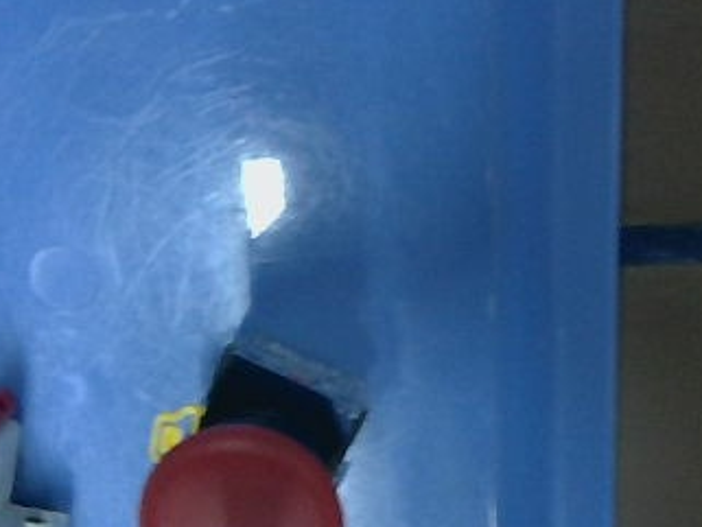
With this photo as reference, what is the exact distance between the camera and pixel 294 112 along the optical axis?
0.24m

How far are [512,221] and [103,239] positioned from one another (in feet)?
0.33

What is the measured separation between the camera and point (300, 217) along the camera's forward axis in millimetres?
249

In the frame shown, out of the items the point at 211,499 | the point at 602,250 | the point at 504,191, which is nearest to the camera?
the point at 211,499

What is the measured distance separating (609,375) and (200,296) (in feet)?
0.33

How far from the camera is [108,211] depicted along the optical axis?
251mm

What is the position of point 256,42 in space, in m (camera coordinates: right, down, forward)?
(-0.022, -0.052, 0.242)

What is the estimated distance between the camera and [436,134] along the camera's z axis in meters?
0.24

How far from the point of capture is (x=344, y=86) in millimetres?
243

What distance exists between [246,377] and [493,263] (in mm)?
67

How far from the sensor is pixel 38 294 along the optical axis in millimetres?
256

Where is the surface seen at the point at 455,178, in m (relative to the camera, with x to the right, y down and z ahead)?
(0.025, -0.021, 0.245)

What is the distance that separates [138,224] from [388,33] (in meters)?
0.08

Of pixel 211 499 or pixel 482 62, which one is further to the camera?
pixel 482 62

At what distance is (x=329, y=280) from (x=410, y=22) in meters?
0.07

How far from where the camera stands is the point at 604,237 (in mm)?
221

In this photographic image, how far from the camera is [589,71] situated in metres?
0.21

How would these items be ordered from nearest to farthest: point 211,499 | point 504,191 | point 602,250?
point 211,499 → point 602,250 → point 504,191

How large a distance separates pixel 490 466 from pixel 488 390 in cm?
2.0

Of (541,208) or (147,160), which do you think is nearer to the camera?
(541,208)

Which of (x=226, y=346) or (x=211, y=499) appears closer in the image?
(x=211, y=499)

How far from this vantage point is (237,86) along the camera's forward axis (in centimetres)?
24.4

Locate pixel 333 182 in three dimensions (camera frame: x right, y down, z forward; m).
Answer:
(-0.004, -0.019, 0.247)
